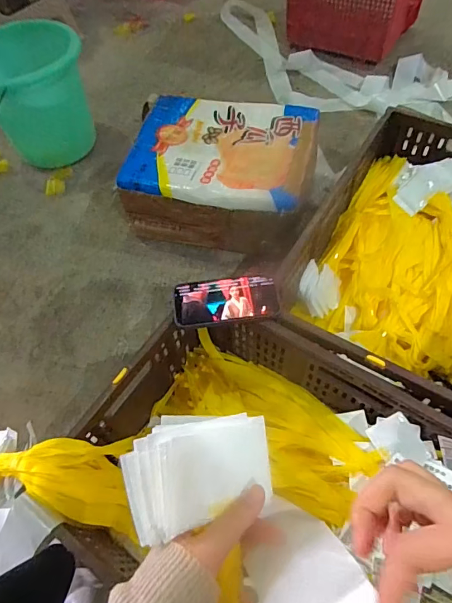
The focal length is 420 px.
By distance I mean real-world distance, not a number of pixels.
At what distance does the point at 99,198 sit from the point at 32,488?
32.22 inches

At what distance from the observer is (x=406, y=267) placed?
87.7 cm

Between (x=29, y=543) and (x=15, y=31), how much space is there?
1085mm

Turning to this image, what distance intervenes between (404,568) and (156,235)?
914 mm

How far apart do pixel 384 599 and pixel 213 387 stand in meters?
0.57

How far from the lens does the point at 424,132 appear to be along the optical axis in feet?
3.05

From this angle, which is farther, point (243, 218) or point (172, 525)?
point (243, 218)

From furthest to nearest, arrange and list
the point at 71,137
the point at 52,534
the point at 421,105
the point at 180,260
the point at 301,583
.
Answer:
the point at 421,105
the point at 71,137
the point at 180,260
the point at 52,534
the point at 301,583

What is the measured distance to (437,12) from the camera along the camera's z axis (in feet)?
5.04

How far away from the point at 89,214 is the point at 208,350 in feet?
1.91

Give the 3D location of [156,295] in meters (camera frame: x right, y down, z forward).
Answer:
(-0.162, -0.015, 0.976)

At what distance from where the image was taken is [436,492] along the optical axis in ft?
0.73

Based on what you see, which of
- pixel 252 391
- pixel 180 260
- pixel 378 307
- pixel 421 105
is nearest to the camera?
pixel 252 391

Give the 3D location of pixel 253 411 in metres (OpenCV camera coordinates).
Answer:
(0.047, 0.187, 0.714)

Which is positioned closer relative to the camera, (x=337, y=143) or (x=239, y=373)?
(x=239, y=373)

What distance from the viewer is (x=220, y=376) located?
77.4 centimetres

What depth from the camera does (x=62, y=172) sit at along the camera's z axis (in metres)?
1.18

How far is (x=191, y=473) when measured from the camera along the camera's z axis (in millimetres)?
281

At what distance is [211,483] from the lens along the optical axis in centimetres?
28.8

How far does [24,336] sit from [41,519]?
504 mm

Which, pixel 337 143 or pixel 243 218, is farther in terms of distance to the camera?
pixel 337 143

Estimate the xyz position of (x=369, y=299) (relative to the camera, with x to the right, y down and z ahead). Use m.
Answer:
(0.290, -0.004, 0.849)

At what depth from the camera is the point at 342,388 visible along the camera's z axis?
25.96 inches
